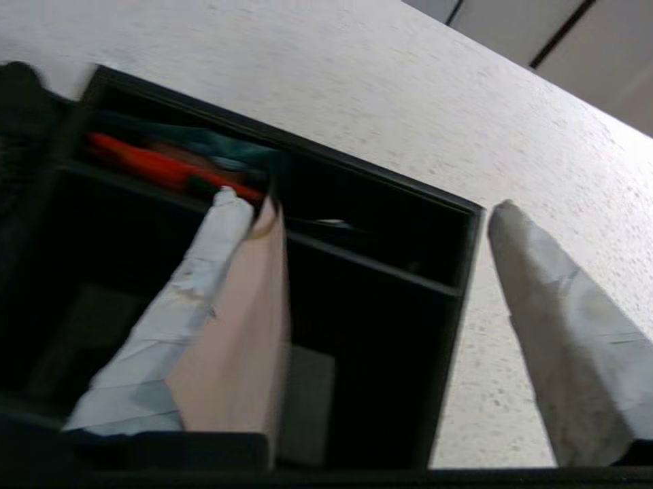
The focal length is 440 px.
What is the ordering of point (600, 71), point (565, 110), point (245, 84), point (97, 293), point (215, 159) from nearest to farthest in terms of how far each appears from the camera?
point (215, 159), point (97, 293), point (245, 84), point (565, 110), point (600, 71)

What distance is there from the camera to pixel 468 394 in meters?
0.243

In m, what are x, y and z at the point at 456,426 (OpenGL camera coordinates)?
(0.070, -0.098, -0.234)

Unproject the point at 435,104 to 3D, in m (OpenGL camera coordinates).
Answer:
(0.085, 0.108, -0.337)

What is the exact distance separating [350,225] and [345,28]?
223 millimetres

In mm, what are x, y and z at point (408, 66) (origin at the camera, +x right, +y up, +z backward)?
(66, 143, -348)

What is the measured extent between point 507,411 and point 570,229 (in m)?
0.152

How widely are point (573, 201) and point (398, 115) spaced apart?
151 millimetres

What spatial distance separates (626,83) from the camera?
1539 millimetres

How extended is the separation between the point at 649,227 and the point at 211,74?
0.353 meters

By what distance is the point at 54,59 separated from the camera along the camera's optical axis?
0.841 feet

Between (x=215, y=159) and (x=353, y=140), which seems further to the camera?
(x=353, y=140)

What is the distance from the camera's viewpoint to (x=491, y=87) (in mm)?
366

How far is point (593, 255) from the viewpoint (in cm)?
31.4

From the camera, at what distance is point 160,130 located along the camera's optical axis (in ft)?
0.526

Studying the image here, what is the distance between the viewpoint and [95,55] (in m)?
0.266

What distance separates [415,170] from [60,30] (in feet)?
0.782

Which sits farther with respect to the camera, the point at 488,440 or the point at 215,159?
the point at 488,440

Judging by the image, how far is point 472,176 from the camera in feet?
1.034

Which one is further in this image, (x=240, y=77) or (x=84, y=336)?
(x=240, y=77)

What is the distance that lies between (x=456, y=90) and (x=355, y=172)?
22.7 centimetres

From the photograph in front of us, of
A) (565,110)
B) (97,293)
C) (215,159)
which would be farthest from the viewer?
(565,110)

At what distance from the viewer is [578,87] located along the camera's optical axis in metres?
1.589
